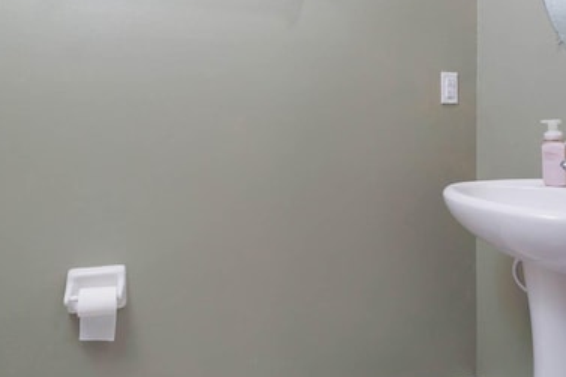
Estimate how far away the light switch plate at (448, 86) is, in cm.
129.0
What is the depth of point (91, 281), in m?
1.036
